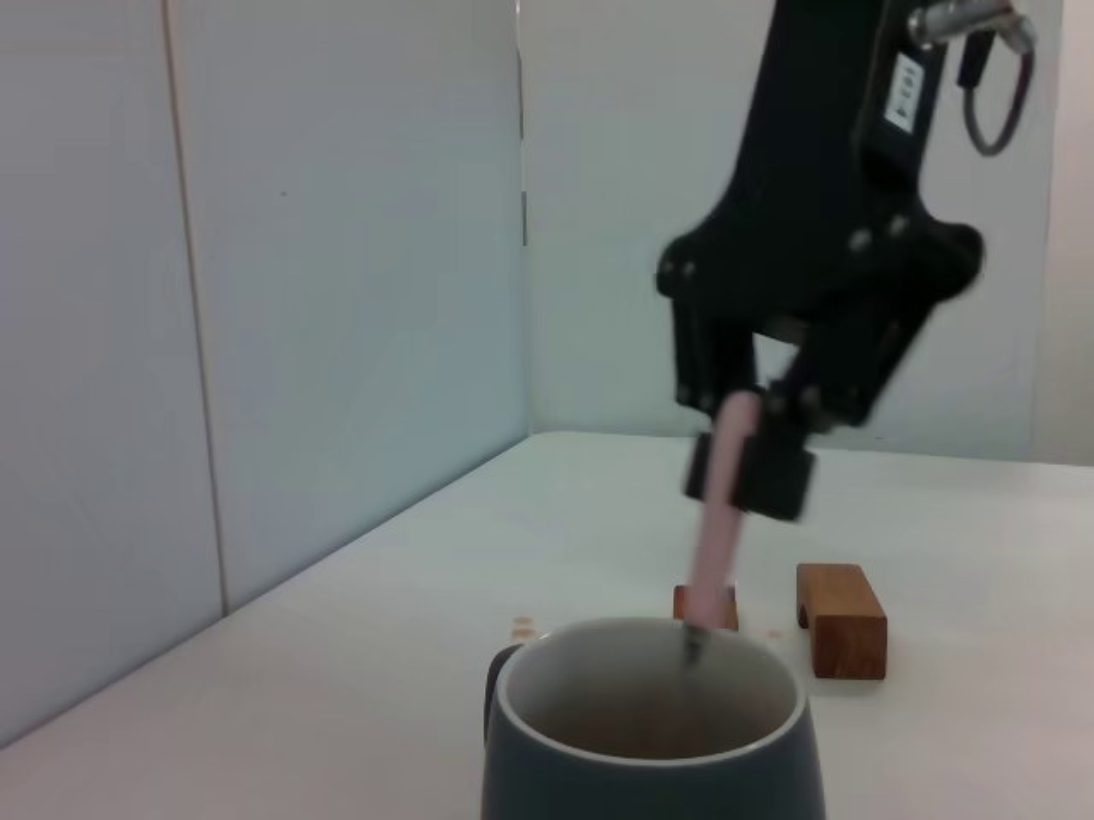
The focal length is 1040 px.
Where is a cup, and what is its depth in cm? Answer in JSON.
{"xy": [605, 730], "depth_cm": 29.9}
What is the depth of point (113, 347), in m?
0.472
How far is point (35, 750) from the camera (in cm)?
42.6
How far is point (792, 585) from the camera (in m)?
0.553
